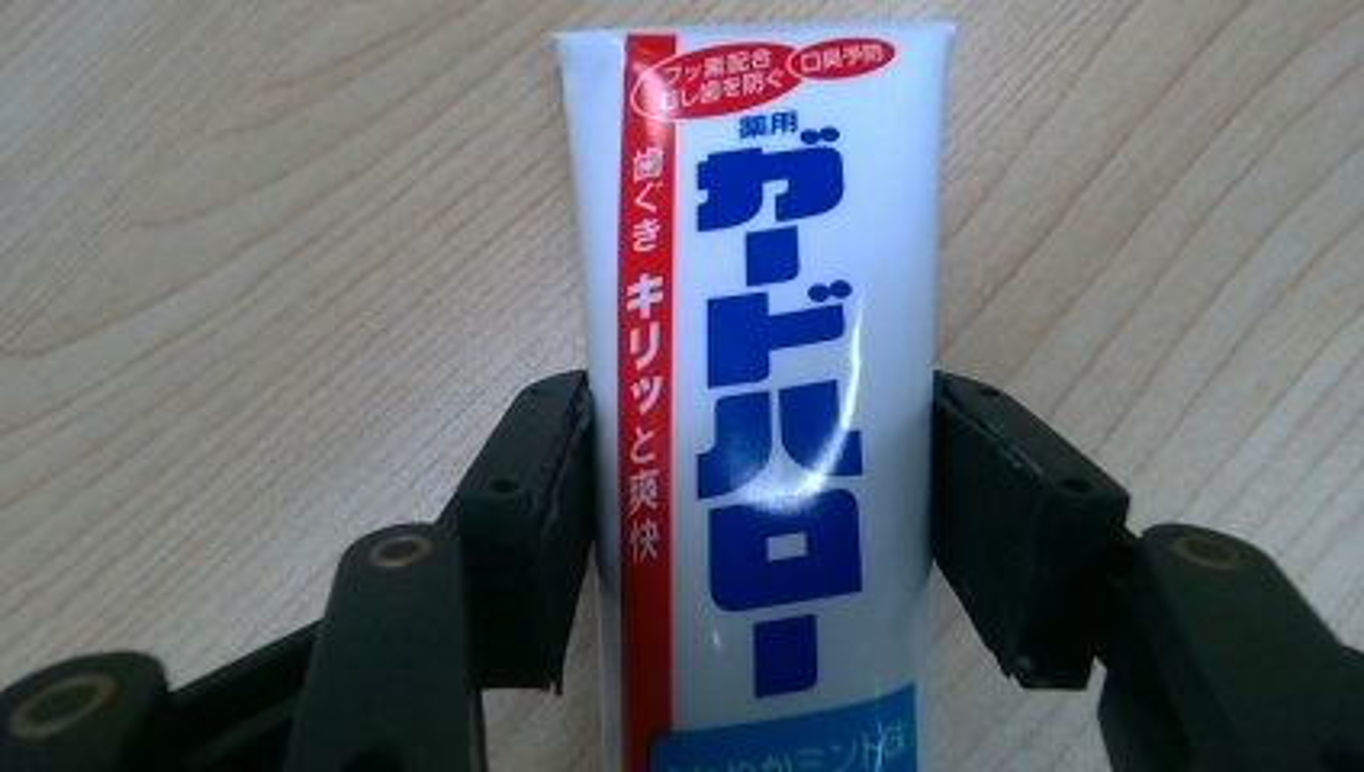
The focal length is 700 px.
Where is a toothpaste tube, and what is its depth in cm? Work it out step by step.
Pixel: (754, 133)
Edge pixels: (596, 403), (927, 394)
Size in the image = √((927 - 596)² + (403 - 394)²) = 331 px
Real size ≈ 3.9 cm
Depth = focal length · real size / size in the image = 700 · 3.9 / 331 = 8.2 cm
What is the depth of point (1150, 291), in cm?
11.2
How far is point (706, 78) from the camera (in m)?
0.083
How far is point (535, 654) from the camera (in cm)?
7.0
